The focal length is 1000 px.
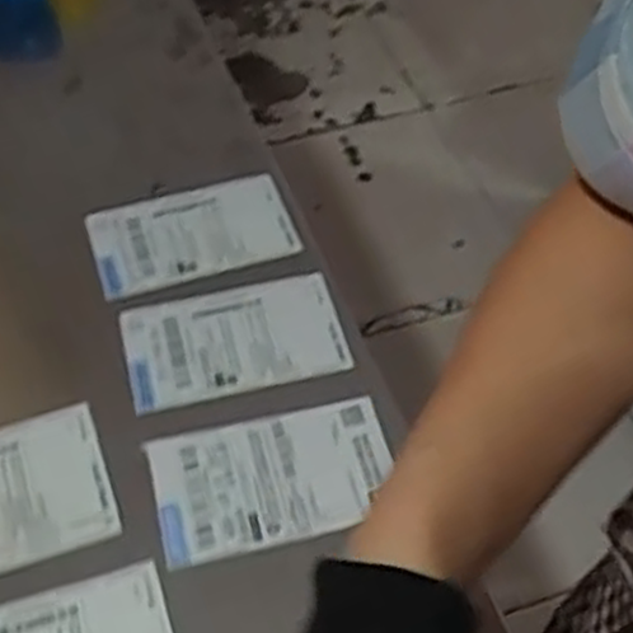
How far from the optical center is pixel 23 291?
0.968m

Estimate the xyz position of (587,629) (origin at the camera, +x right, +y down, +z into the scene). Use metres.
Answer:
(0.141, 0.163, 0.523)

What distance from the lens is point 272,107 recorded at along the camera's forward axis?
6.232ft

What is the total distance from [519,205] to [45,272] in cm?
109.7

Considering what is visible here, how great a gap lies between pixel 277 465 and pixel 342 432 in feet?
0.140

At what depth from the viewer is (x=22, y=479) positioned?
54.6 cm

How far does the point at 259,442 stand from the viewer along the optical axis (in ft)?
1.844

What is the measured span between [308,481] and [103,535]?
0.373 ft

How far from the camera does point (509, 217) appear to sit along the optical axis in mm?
1834

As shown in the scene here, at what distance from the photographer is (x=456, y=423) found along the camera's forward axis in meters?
0.339

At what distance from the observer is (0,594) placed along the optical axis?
19.95 inches

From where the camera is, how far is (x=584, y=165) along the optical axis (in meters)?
0.372

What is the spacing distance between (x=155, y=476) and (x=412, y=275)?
4.020ft

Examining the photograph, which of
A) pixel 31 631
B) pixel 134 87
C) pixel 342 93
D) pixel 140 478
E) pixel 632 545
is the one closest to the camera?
pixel 632 545

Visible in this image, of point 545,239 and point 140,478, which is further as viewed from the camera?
point 140,478

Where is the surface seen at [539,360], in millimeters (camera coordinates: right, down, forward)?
(79, 16, 358)

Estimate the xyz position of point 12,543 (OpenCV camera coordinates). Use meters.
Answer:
(-0.161, 0.120, 0.524)

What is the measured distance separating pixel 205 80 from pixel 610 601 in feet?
1.715

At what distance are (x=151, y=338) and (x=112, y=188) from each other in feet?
1.146

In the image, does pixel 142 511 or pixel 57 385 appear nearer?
pixel 142 511

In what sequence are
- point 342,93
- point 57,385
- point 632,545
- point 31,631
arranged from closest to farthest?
point 632,545
point 31,631
point 57,385
point 342,93

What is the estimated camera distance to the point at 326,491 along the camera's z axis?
1.790 feet
